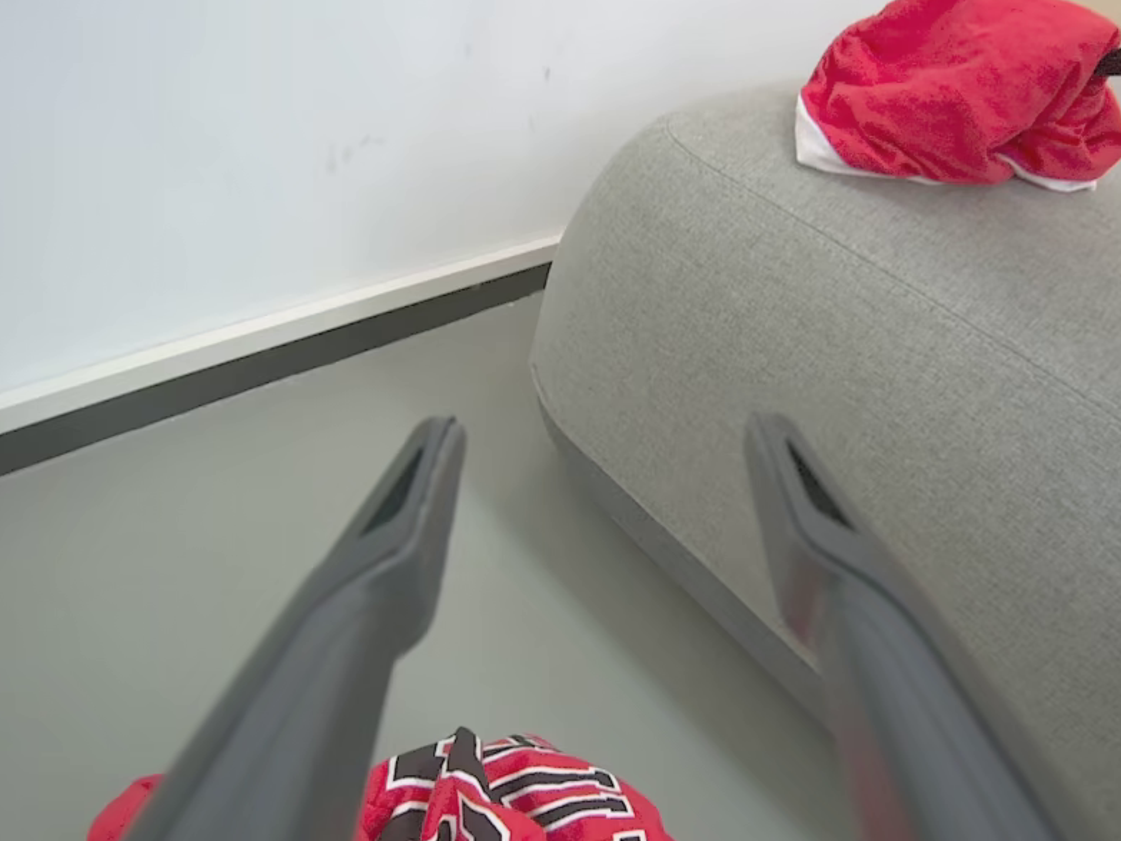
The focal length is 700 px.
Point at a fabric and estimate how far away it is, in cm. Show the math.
Pixel: (960, 97)
Edges: (813, 74), (1111, 94)
Span in pixels = sqrt((1111 - 813)^2 + (94 - 74)^2) = 299 px
True span: about 15.3 cm
Distance = focal length * true span / span in pixels = 700 * 15.3 / 299 = 35.8 cm
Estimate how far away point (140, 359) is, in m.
0.516
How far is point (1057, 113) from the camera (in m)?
0.338
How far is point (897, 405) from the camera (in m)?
0.335
